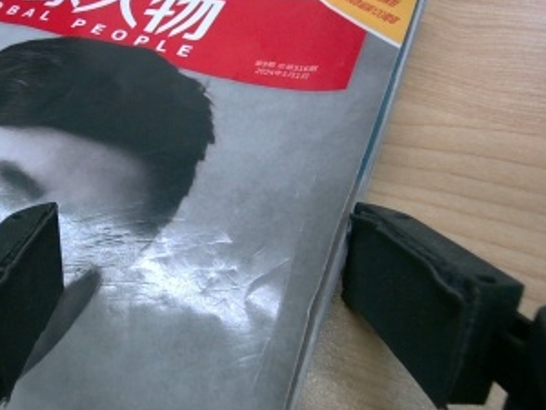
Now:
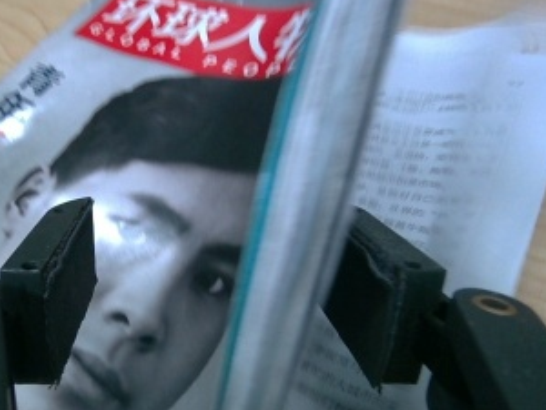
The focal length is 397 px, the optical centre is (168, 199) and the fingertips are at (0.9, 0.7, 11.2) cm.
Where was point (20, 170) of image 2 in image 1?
out of view
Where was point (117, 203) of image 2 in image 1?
out of view
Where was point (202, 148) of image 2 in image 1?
[63, 112]
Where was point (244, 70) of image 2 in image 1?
[113, 31]
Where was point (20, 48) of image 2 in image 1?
out of view
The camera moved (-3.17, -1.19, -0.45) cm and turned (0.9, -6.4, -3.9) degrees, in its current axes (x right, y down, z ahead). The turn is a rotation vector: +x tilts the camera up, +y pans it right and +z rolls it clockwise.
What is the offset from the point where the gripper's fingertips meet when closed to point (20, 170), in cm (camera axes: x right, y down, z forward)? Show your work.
Same point in image 1: out of view, so can't triangulate
Depth ≈ 15.6 cm
Right of the camera = (x - centre x) · depth / focal length = (20 - 168) · 15.6 / 397 = -5.8 cm
Down from the camera = (y - centre y) · depth / focal length = (170 - 199) · 15.6 / 397 = -1.1 cm
From the fingertips = (right, down, depth) - fingertips = (-5.8, -1.1, 15.6) - (0.9, 0.7, 11.2) = (-6.7, -1.8, 4.4) cm
Between the fingers? no
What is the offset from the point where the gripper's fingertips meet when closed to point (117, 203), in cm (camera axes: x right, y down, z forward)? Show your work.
Same point in image 1: out of view, so can't triangulate
Depth ≈ 13.9 cm
Right of the camera = (x - centre x) · depth / focal length = (117 - 168) · 13.9 / 397 = -1.8 cm
Down from the camera = (y - centre y) · depth / focal length = (203 - 199) · 13.9 / 397 = 0.1 cm
From the fingertips = (right, down, depth) - fingertips = (-1.8, 0.1, 13.9) - (0.9, 0.7, 11.2) = (-2.7, -0.6, 2.7) cm
Between the fingers? no
